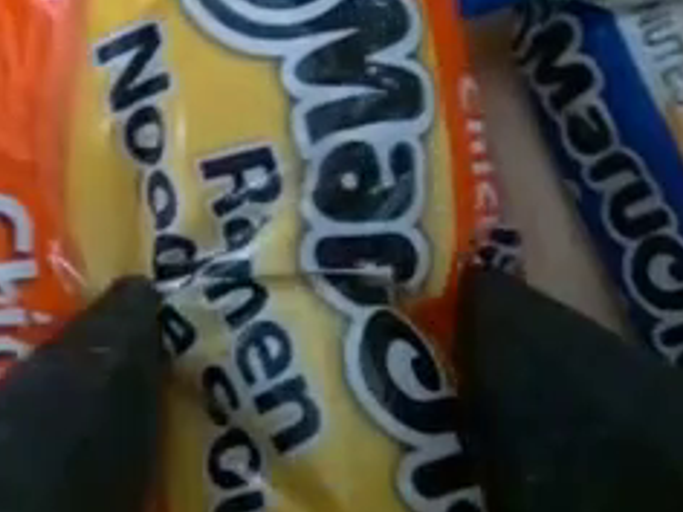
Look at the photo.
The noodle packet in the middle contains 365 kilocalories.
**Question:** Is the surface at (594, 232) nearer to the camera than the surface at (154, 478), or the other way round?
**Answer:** The surface at (154, 478) is nearer the lens.

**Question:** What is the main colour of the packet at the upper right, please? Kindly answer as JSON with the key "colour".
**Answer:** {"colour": "blue"}

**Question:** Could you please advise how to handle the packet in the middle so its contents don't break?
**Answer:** Grip it gently, without squeezing hard

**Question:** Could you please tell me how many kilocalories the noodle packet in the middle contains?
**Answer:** The noodle packet in the middle contains 365 kilocalories.

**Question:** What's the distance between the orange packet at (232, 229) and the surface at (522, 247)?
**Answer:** The distance is about 0.047 meters.

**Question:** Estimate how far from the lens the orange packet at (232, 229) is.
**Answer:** Looks like 0.098 meters.

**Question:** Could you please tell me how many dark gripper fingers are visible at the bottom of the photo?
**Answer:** Two gripper fingers

